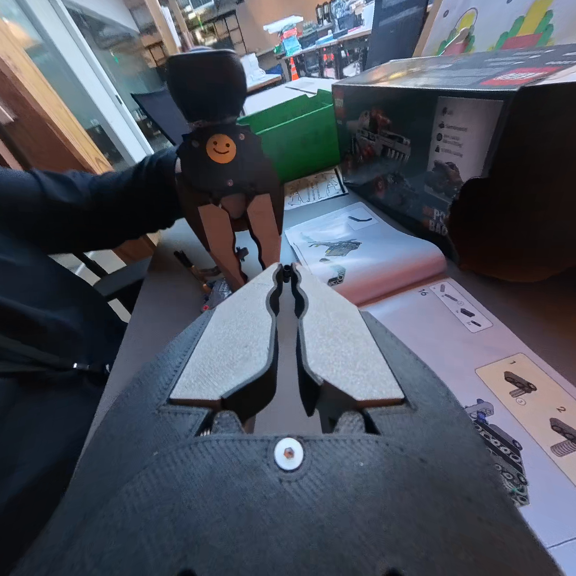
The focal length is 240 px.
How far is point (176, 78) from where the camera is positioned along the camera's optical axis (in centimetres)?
13.3

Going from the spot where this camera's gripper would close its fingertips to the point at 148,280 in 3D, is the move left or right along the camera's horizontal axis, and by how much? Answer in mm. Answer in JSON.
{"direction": "left", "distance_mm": 222}

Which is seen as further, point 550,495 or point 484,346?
point 484,346

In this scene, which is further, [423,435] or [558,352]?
[558,352]

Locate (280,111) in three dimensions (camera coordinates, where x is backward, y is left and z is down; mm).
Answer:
(-572, 17, -418)

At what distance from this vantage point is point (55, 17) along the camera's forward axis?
130.36 inches

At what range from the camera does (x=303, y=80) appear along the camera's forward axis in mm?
1559

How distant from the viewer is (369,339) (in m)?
0.083

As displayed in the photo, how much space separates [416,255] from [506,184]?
79mm

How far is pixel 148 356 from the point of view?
271mm

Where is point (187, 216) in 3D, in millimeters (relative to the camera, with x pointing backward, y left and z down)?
(-215, 89, -63)

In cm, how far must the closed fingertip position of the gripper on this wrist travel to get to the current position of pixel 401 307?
12.9

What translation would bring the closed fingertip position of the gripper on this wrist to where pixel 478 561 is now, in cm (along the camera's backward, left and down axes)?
(11.5, -3.0, 5.7)

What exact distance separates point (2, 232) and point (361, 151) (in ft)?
1.553

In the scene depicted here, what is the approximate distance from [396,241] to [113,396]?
1.100ft

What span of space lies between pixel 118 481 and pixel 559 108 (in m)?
0.253

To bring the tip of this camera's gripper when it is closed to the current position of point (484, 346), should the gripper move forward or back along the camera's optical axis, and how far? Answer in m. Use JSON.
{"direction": "forward", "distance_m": 0.029}

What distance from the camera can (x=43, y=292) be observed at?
0.307 metres

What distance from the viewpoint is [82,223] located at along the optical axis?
0.355 m

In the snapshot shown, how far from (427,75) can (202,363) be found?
11.89 inches

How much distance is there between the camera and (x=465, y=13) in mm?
294

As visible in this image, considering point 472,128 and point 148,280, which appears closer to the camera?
point 472,128

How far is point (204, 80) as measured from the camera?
137 millimetres

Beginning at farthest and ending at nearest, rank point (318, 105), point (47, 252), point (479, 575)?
1. point (318, 105)
2. point (47, 252)
3. point (479, 575)

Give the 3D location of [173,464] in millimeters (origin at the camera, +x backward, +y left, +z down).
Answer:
(-48, 23, 35)

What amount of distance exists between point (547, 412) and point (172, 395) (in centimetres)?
21.1

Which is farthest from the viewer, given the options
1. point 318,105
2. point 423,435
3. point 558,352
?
point 318,105
